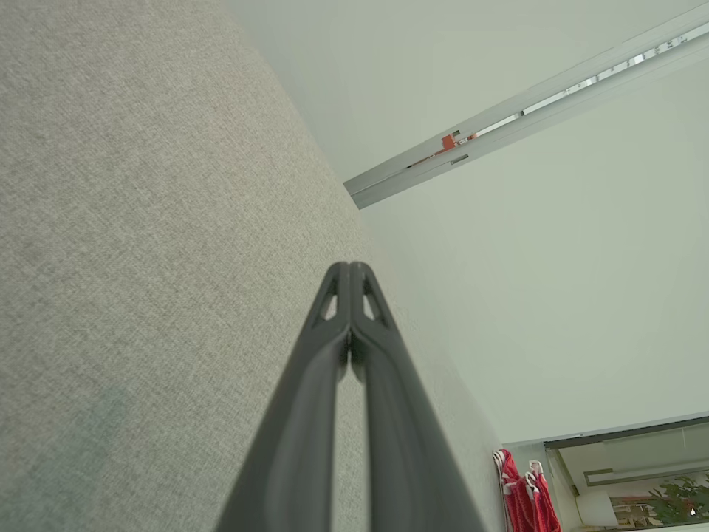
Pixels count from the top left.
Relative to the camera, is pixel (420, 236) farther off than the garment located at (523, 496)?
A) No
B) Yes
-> B
